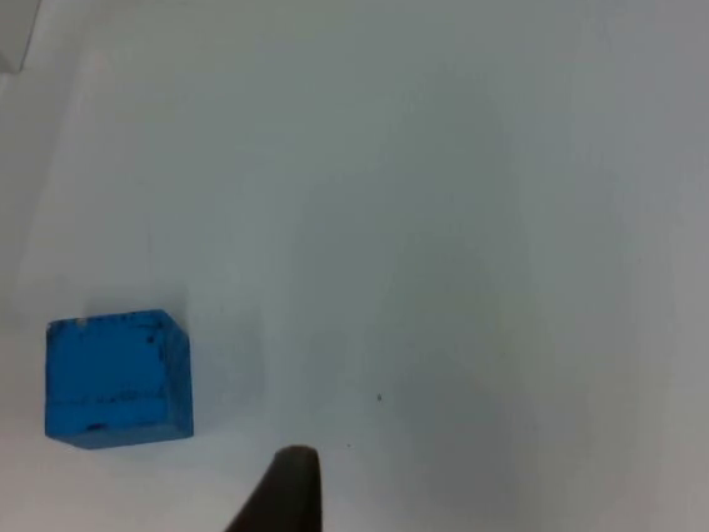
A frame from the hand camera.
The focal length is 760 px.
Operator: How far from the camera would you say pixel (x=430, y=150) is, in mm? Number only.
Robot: 412
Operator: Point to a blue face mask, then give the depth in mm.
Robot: not in frame
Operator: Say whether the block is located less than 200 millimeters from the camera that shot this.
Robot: no
